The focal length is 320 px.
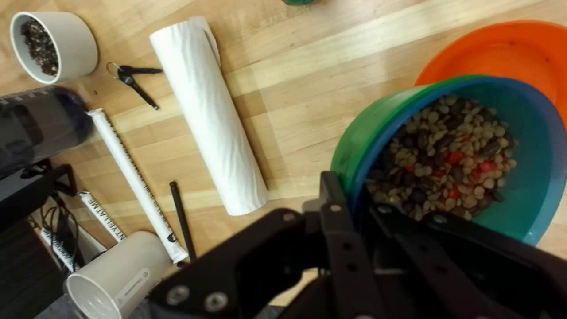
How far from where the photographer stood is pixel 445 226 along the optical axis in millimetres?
115

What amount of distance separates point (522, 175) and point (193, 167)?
365mm

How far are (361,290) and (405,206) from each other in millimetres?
129

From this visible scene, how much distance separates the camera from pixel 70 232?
0.617 meters

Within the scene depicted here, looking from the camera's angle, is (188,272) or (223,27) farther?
(223,27)

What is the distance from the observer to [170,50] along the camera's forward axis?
0.315 meters

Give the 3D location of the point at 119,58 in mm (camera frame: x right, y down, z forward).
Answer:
(-207, -128, 411)

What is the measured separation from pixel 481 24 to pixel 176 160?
1.230 feet

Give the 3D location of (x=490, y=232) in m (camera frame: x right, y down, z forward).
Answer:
(0.071, 0.025, 0.112)

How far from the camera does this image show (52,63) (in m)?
0.409

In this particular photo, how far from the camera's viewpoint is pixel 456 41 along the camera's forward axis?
0.223m

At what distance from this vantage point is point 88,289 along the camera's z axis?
45.6 cm

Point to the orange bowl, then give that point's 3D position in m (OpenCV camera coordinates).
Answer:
(505, 57), at (0.169, -0.078, 0.248)

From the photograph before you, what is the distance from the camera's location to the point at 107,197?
0.550 metres

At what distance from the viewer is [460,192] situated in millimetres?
196

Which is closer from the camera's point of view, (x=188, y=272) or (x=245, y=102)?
(x=188, y=272)

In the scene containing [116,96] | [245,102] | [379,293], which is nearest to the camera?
[379,293]

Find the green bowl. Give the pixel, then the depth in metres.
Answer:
(354, 138), 0.160 metres

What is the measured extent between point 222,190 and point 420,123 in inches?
9.29
